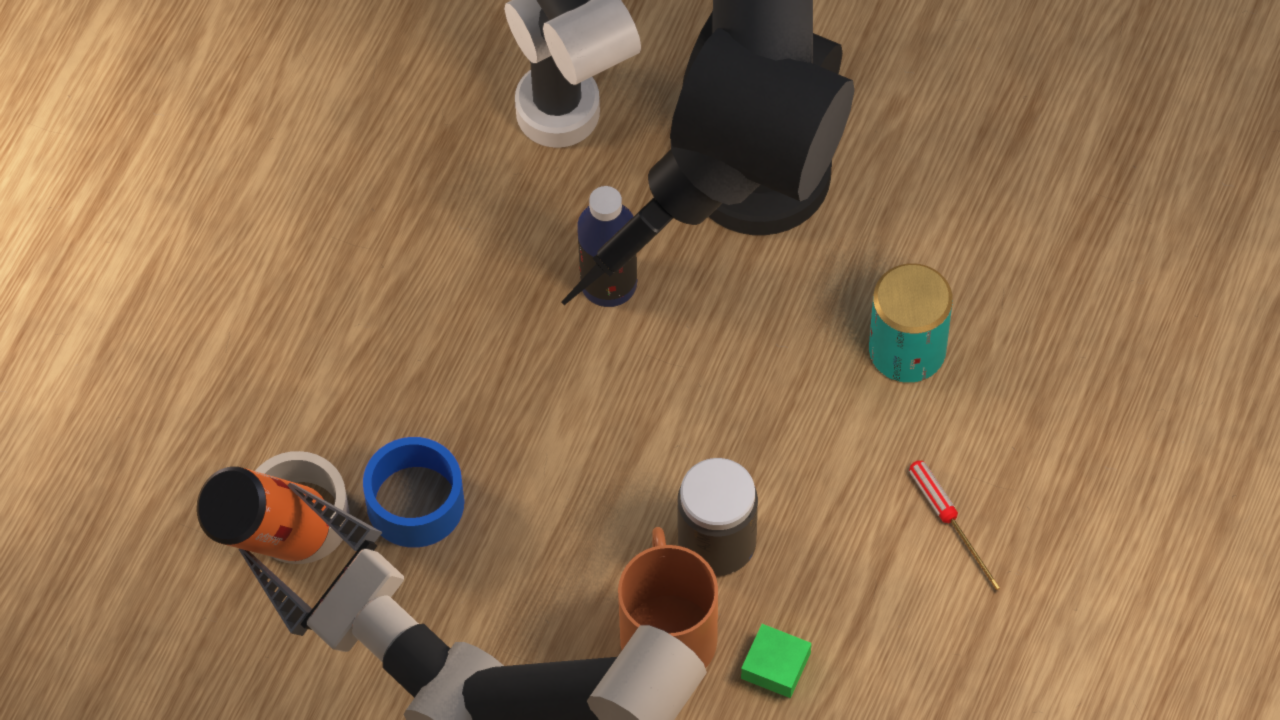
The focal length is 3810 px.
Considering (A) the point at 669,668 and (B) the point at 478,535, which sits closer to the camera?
(A) the point at 669,668

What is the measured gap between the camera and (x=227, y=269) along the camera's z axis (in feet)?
12.147

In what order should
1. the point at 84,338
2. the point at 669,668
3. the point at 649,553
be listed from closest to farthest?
the point at 669,668
the point at 649,553
the point at 84,338

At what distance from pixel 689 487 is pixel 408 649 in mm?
423

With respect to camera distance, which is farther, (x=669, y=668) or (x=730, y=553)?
(x=730, y=553)

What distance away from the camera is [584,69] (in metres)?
3.502

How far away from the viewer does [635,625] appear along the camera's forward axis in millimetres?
3404

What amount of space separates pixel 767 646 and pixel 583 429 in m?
0.291

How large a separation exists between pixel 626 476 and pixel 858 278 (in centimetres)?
30.8

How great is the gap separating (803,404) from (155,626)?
2.115 feet

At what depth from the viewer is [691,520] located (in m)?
3.466

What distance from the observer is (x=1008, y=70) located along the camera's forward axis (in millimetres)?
3796

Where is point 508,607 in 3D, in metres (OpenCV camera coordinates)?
(-0.122, 0.229, 3.534)

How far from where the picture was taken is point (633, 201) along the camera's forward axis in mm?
3732

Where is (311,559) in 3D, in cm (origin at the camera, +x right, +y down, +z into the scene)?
(-30.6, 18.6, 355.2)

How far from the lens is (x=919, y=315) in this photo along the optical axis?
11.630ft

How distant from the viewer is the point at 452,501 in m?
3.531
